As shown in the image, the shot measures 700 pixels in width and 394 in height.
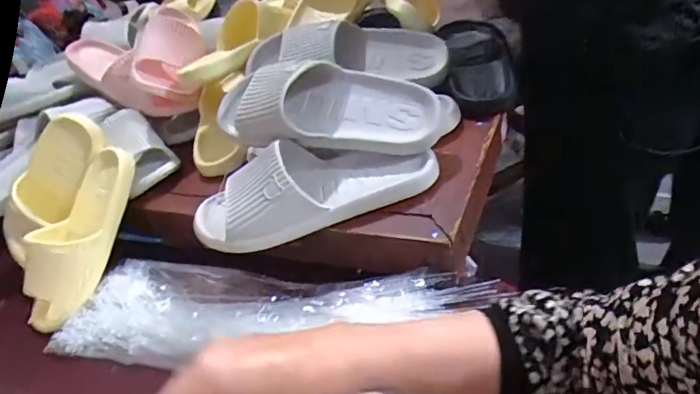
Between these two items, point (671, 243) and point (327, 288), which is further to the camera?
point (671, 243)

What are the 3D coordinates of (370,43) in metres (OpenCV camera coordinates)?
(0.028, -0.210, 0.648)

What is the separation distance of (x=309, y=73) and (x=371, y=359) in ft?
1.167

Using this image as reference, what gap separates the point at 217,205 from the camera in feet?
1.853

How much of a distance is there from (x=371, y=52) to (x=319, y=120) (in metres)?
0.142

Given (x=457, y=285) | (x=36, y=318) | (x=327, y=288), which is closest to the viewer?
(x=457, y=285)

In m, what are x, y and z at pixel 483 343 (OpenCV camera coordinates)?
(0.094, 0.104, 0.334)

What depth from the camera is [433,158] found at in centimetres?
52.9

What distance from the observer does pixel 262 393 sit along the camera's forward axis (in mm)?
275

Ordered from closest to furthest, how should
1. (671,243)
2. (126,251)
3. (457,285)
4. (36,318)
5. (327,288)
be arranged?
1. (457,285)
2. (327,288)
3. (36,318)
4. (126,251)
5. (671,243)

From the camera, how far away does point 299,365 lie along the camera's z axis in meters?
0.285

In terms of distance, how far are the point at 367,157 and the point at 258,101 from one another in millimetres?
144

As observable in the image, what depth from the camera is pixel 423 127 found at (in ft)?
1.782

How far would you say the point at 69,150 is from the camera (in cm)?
65.9

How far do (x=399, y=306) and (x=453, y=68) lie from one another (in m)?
0.367

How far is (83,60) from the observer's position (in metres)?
0.774

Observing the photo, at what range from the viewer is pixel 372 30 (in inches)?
25.69

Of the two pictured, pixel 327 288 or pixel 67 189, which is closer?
pixel 327 288

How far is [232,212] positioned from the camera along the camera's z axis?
1.703ft

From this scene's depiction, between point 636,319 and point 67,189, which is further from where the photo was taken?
point 67,189

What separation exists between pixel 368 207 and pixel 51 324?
45.0 cm

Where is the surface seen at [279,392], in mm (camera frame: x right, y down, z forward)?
(-41, 114, 277)

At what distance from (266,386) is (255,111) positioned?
34.7cm
